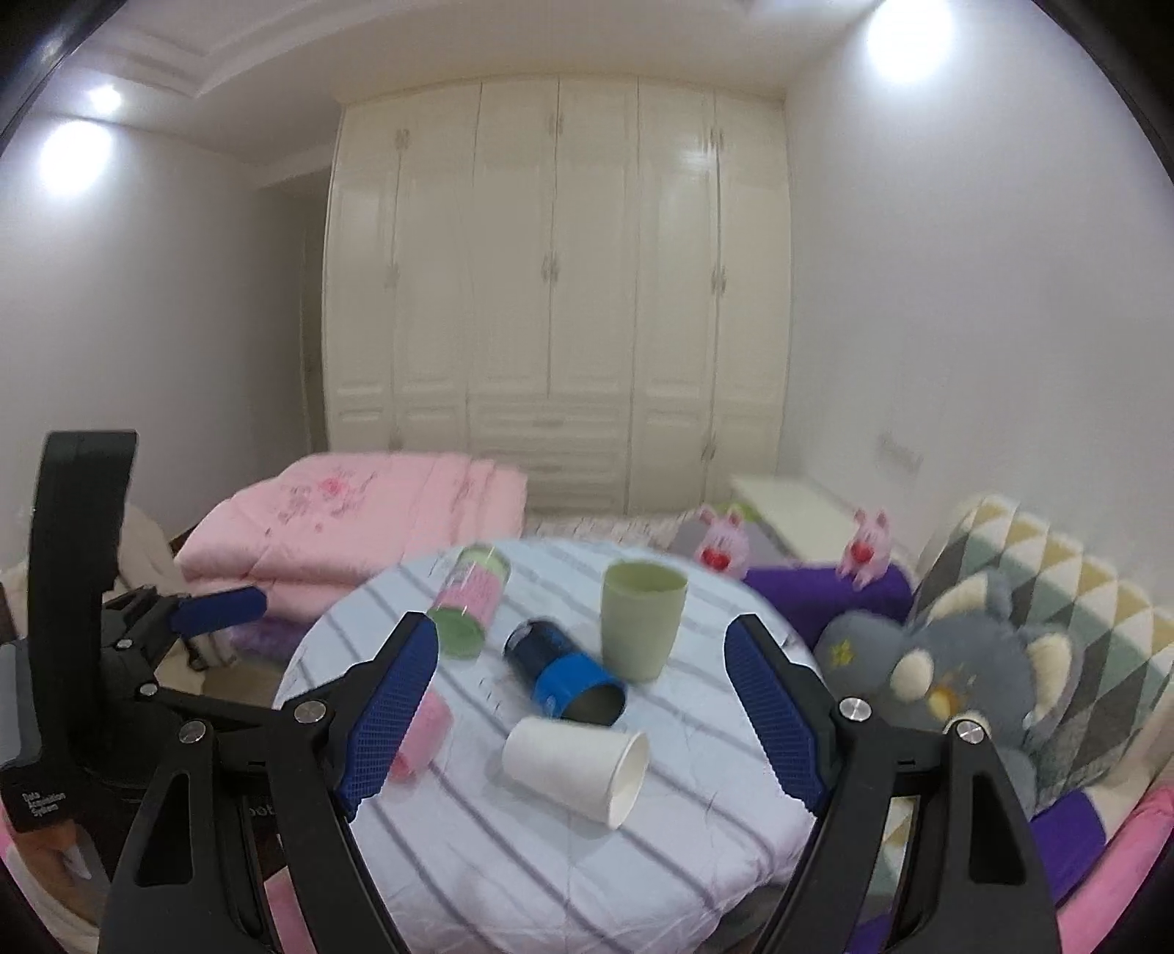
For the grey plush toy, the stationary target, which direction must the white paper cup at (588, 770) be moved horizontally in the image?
Right.
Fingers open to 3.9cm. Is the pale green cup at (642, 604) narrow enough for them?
No.
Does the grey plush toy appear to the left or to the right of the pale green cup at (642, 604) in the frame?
Right.
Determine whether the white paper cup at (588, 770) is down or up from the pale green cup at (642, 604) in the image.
Down.
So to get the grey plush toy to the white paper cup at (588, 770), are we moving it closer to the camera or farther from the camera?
Closer.
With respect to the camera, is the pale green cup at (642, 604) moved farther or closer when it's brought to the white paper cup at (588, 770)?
Closer.
